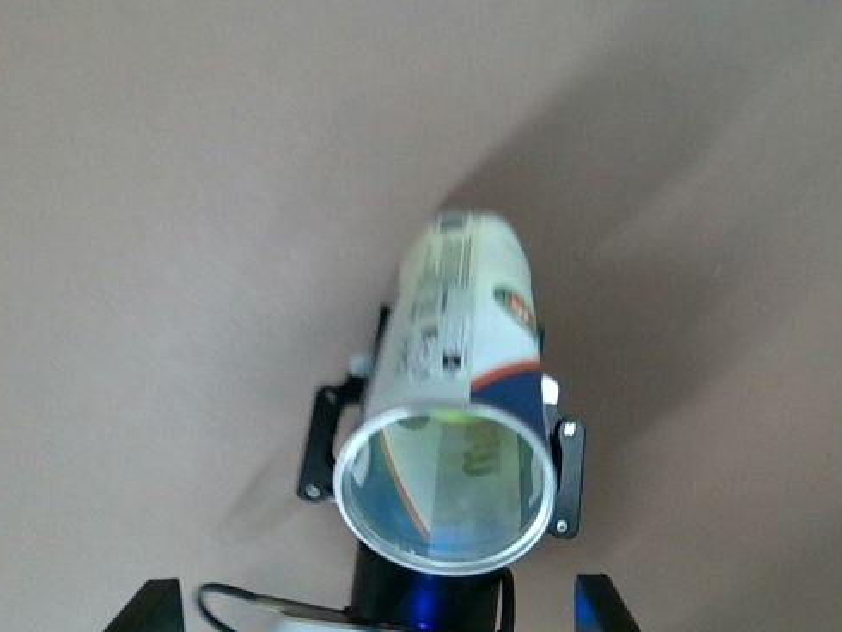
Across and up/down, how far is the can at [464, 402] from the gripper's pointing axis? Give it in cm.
right 2.4; up 3.7
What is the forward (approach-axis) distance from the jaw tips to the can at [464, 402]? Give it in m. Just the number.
0.048
